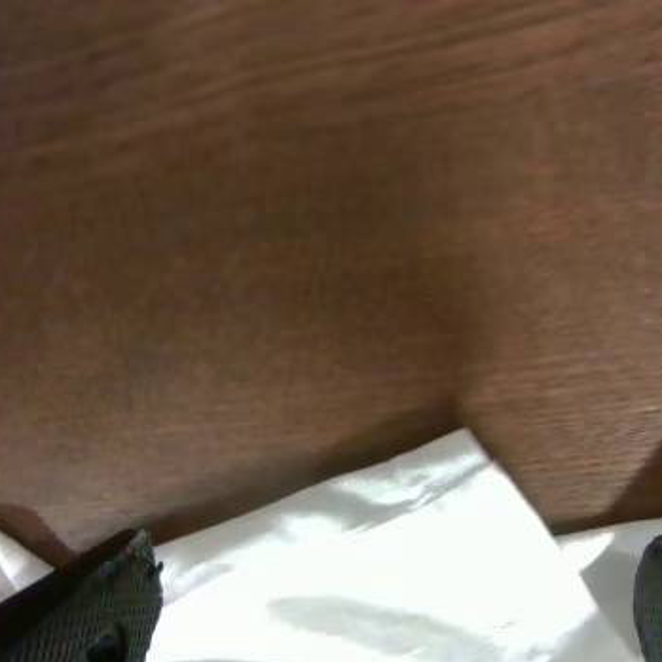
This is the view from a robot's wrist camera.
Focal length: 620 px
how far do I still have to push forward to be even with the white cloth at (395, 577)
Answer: Roughly 44 millimeters.
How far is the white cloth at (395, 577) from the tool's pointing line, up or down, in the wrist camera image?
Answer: Down by 47 millimeters.
